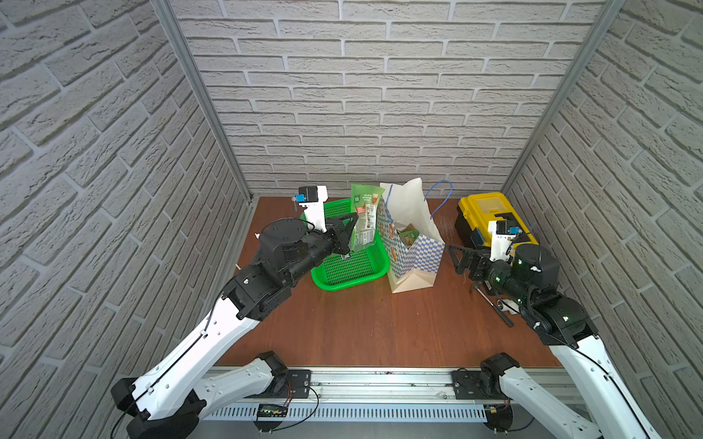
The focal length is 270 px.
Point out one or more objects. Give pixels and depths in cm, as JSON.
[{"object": "small hammer black handle", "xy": [476, 285], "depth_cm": 94.5}]
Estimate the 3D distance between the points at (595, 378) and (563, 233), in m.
0.601
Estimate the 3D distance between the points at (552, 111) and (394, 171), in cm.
59.0
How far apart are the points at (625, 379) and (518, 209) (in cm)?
64.5
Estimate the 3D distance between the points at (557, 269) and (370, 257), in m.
0.635
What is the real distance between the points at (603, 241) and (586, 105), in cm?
41.2
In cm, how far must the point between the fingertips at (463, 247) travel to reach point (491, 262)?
10.7
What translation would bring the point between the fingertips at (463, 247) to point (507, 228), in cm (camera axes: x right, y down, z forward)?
4.6, -5.1, -12.3
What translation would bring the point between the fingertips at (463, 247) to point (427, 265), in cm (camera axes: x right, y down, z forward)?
-5.3, 7.2, 16.1
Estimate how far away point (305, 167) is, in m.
1.147
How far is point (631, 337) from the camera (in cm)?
66.3
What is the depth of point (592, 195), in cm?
76.9
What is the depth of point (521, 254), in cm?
48.8
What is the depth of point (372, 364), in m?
0.793
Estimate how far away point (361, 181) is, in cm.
121.0
